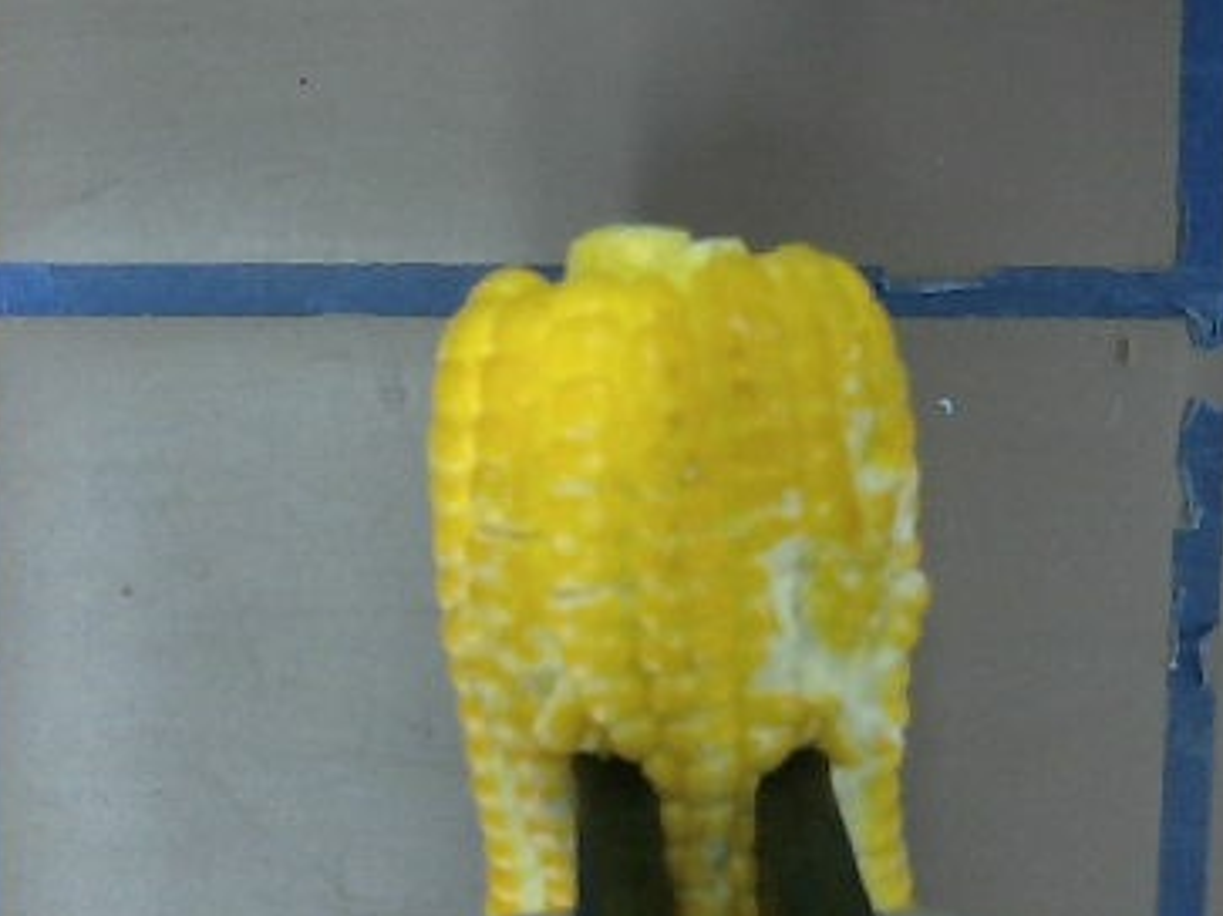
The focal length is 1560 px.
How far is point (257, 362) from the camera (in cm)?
29.9
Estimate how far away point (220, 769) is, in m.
0.30
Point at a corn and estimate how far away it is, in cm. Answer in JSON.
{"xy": [675, 436], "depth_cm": 15.9}
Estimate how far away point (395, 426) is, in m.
0.30
